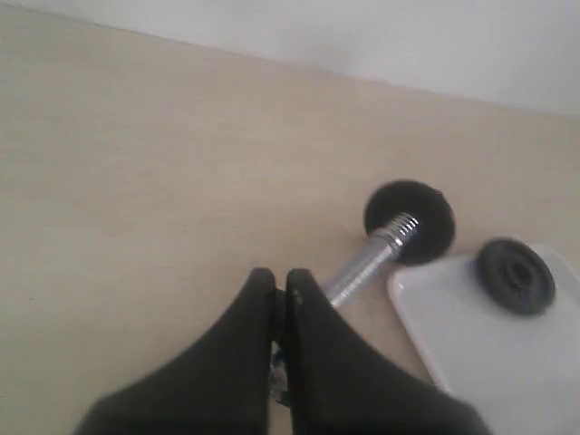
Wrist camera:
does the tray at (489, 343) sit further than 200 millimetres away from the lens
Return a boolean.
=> True
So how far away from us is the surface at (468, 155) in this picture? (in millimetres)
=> Somewhere near 611 millimetres.
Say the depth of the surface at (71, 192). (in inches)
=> It's about 15.3 inches away.
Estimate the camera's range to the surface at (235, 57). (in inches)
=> Approximately 23.7 inches.
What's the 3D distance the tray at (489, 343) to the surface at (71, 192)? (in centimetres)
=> Roughly 39.6 centimetres.
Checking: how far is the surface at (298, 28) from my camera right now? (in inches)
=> I'd say 22.4 inches.
